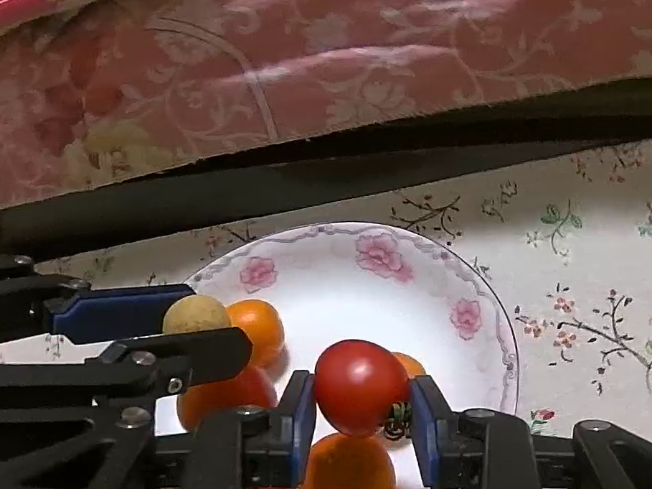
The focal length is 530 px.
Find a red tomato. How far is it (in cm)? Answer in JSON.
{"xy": [361, 385], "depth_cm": 13.2}
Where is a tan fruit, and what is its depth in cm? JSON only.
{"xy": [196, 315], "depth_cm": 17.6}
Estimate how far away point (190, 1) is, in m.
0.259
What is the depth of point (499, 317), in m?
0.207
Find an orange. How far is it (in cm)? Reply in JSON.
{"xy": [347, 479], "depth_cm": 17.3}
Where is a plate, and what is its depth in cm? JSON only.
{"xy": [353, 260], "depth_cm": 26.6}
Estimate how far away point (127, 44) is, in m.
0.272
